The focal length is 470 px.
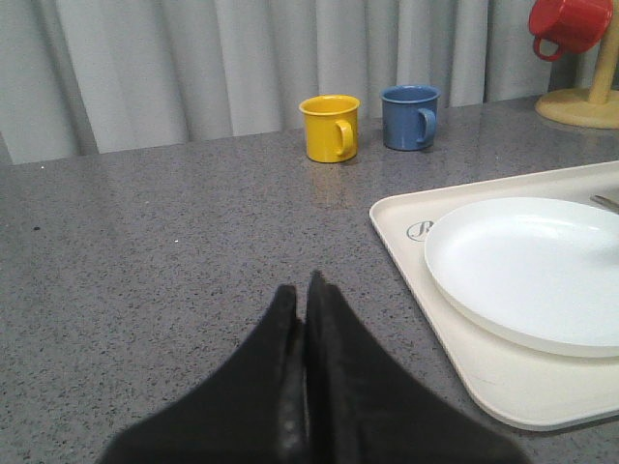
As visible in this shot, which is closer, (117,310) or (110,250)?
(117,310)

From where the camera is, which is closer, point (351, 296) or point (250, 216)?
point (351, 296)

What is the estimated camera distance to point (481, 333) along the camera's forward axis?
327mm

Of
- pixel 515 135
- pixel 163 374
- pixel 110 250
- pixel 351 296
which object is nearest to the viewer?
pixel 163 374

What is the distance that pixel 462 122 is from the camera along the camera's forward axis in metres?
0.70

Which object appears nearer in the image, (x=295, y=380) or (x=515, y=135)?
(x=295, y=380)

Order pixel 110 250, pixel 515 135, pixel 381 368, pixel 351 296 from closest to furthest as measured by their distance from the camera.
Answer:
pixel 381 368 → pixel 351 296 → pixel 110 250 → pixel 515 135

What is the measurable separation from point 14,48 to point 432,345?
627mm

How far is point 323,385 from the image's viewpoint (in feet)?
0.28

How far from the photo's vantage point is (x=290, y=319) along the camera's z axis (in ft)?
0.33

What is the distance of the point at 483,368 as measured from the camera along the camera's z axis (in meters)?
0.30

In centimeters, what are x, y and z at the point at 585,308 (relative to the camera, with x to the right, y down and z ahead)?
(19.4, 6.9, 33.7)

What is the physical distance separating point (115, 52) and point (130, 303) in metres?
0.40

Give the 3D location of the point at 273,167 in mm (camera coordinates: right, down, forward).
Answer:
(-48, -55, 609)

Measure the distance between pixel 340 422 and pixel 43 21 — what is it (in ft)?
2.35

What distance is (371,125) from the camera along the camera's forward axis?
28.22 inches

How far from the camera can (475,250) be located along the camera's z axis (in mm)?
408

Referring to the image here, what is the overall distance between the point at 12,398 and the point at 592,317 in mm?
392

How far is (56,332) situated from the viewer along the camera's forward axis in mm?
365

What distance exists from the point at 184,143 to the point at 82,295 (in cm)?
35.2

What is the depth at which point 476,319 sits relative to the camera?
1.077ft

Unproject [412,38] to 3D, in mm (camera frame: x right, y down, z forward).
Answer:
(148, -250, 693)

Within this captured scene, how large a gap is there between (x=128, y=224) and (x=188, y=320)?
18.6 centimetres
